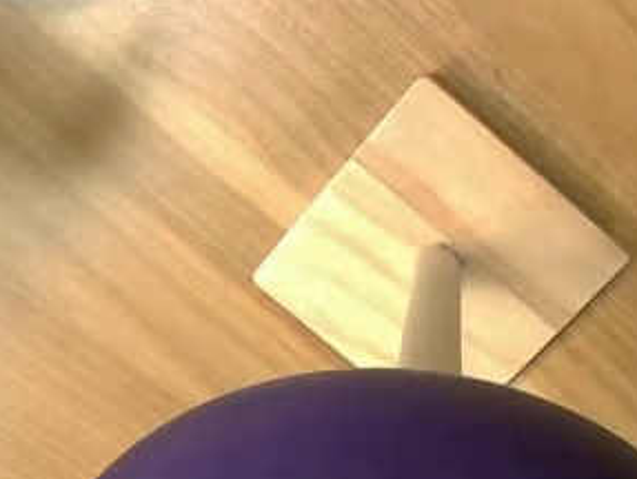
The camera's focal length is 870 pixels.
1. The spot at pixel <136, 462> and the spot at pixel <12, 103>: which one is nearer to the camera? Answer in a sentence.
It's the spot at pixel <136, 462>.
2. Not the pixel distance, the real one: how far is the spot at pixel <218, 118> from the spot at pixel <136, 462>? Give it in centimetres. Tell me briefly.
Roughly 20.9 centimetres in a straight line.
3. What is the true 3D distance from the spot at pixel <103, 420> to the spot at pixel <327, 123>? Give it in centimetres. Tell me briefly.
~13.7 centimetres
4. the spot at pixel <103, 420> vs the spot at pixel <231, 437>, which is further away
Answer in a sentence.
The spot at pixel <103, 420> is the more distant one.
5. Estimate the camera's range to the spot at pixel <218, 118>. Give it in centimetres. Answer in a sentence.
I'd say 28.4 centimetres.
